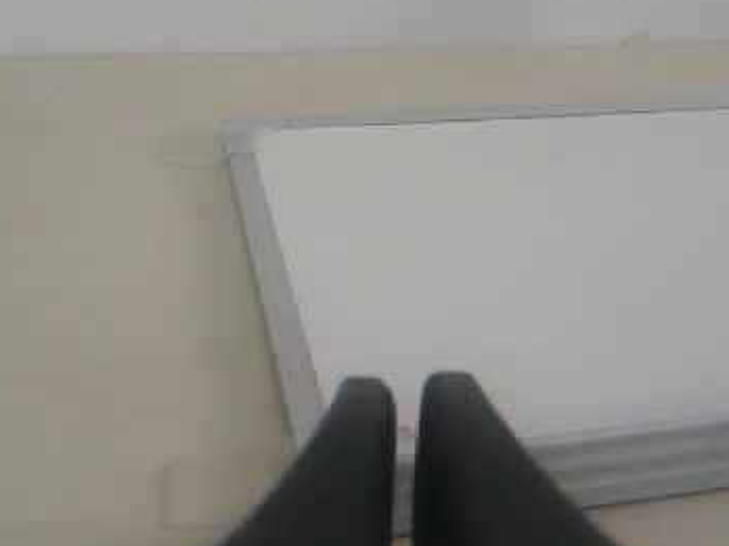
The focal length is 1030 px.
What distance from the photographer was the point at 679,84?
0.672 meters

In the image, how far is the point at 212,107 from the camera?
610mm

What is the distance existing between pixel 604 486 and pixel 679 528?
0.095ft

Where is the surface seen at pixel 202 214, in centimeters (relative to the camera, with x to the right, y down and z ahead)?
(-8.0, -2.9, 51.2)

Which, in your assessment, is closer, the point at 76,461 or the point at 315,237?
the point at 76,461

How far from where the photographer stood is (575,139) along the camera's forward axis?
0.595 metres

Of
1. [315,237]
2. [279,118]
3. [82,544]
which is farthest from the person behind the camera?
[279,118]

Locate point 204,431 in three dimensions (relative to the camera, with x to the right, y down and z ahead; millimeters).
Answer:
(-59, 59, 389)

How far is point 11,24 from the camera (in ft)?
2.104

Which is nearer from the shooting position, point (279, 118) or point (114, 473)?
point (114, 473)

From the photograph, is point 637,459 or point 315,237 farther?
point 315,237

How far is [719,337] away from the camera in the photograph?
0.444 metres

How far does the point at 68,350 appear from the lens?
0.424 metres

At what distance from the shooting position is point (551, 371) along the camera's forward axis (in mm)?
422

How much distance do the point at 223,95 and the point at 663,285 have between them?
0.960ft

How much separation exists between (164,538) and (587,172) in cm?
31.9

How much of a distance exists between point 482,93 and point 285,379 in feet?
0.986

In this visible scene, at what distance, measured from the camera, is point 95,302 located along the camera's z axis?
0.451 metres

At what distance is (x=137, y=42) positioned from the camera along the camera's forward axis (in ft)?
2.179

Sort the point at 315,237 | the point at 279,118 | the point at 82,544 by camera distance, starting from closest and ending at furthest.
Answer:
the point at 82,544
the point at 315,237
the point at 279,118

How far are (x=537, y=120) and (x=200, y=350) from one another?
28.2 cm

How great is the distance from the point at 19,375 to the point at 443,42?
1.312ft

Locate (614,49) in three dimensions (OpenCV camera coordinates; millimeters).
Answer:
(178, -159, 720)
